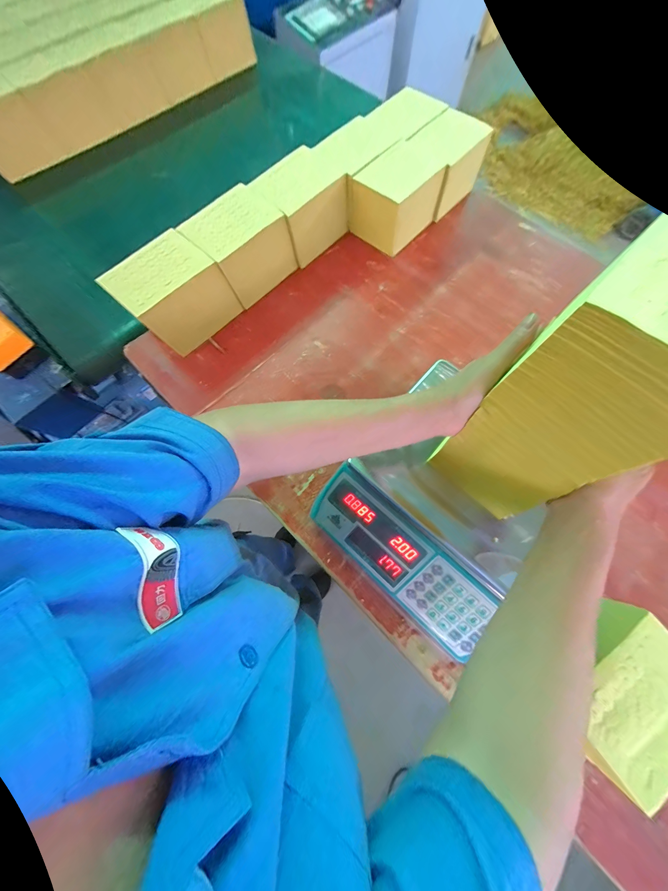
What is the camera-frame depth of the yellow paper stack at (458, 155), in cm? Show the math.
Edge pixels: (451, 108), (435, 221)
Actual size parallel to the image plane ≈ 26.6 cm
Size in the image = sqrt((451 - 435)^2 + (221 - 108)^2) = 114 px
Focal length ≈ 280 px
Distance = focal length * actual size / size in the image = 280 * 26.6 / 114 = 65.3 cm
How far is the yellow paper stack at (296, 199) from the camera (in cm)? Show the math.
Edge pixels: (282, 158), (333, 244)
Actual size parallel to the image plane ≈ 21.2 cm
Size in the image = sqrt((333 - 282)^2 + (244 - 158)^2) = 100 px
Distance = focal length * actual size / size in the image = 280 * 21.2 / 100 = 59.4 cm
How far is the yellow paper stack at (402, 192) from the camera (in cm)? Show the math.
Edge pixels: (429, 153), (369, 245)
Actual size parallel to the image plane ≈ 23.8 cm
Size in the image = sqrt((429 - 369)^2 + (245 - 153)^2) = 110 px
Distance = focal length * actual size / size in the image = 280 * 23.8 / 110 = 60.6 cm
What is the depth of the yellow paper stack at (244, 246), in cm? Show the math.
Edge pixels: (211, 202), (280, 283)
Actual size parallel to the image plane ≈ 21.3 cm
Size in the image = sqrt((280 - 211)^2 + (283 - 202)^2) = 106 px
Distance = focal length * actual size / size in the image = 280 * 21.3 / 106 = 56.3 cm
